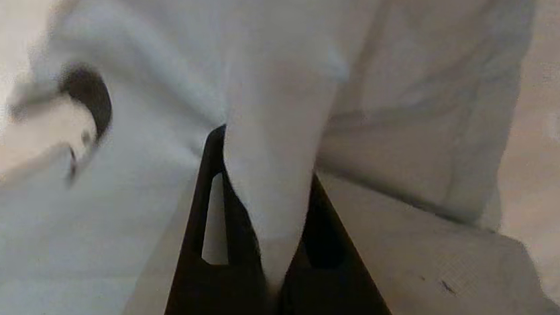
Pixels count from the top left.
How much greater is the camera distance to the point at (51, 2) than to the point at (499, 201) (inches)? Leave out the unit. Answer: 5.8
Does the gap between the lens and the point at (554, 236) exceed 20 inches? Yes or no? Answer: no
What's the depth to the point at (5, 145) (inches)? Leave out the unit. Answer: 16.7
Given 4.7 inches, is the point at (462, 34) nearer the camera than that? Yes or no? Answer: no
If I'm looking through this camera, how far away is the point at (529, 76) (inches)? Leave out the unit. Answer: 13.0
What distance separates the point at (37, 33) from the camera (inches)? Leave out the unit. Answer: 17.5
